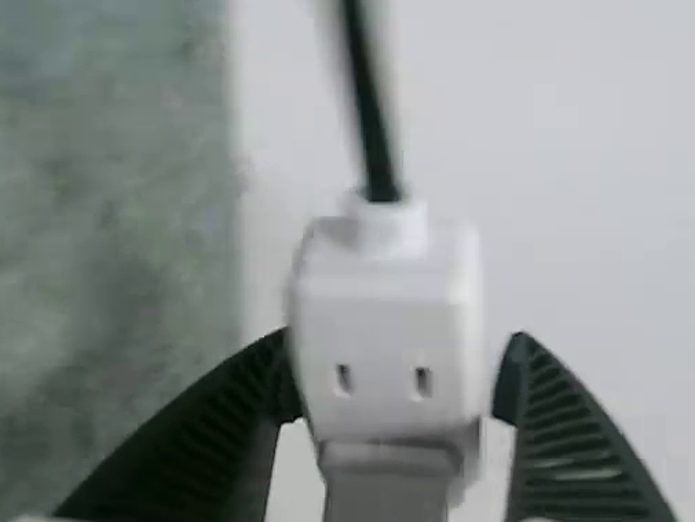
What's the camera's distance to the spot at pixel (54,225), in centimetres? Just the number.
12.3
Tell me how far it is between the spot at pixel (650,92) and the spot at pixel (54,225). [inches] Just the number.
7.4
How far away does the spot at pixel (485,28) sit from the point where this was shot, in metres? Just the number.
0.209
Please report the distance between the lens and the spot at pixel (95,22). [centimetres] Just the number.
12.9
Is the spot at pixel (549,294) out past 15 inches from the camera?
No
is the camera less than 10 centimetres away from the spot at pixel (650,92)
No
